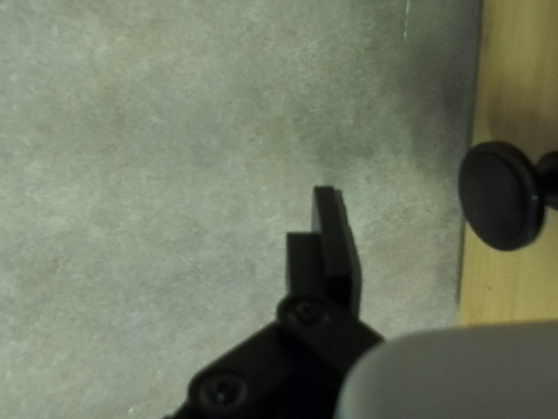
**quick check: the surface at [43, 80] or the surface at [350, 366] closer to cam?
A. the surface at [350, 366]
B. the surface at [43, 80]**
A. the surface at [350, 366]

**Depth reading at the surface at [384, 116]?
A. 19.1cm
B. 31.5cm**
A. 19.1cm

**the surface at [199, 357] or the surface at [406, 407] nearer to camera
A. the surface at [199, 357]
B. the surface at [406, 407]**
B. the surface at [406, 407]

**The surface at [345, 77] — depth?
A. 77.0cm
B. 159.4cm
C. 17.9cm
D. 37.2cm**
C. 17.9cm

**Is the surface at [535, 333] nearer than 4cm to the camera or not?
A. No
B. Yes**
A. No

